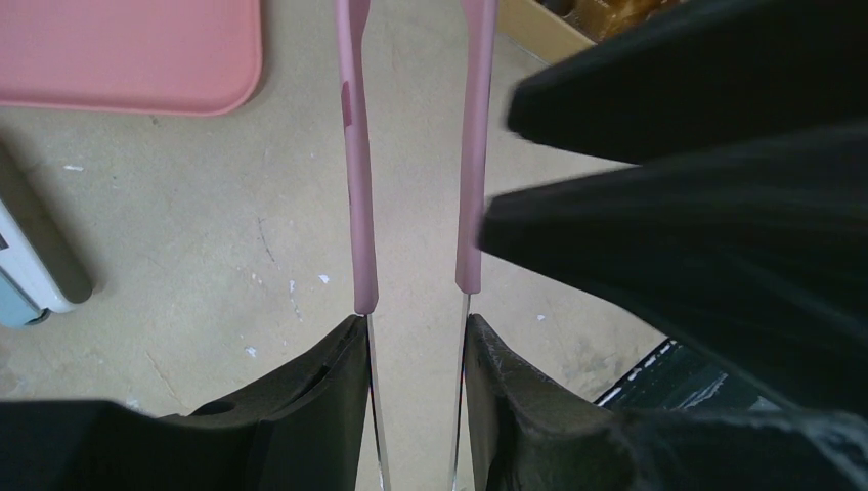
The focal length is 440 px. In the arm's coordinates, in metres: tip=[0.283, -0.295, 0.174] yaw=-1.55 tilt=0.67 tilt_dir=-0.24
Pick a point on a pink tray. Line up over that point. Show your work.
Pink tray: at (100, 55)
Going straight down, the gripper lands at: (382, 243)
Error right in the picture ≈ -0.154 m
Error up in the picture ≈ 0.111 m
Picture right, in the arm's axes = (cos(yaw), sin(yaw)) = (cos(-1.55), sin(-1.55)) = (0.021, -1.000)
Picture up, in the arm's axes = (-sin(yaw), cos(yaw)) = (1.000, 0.021)
Move = error right · picture right + error up · picture up = -0.154 · (0.021, -1.000) + 0.111 · (1.000, 0.021) = (0.108, 0.156) m
Goal = tip + move = (0.283, -0.295) + (0.108, 0.156) = (0.391, -0.139) m
Distance to move = √(0.108² + 0.156²) = 0.190 m
Already lined up (within 0.02 m)? 0.190 ≥ 0.02, so no
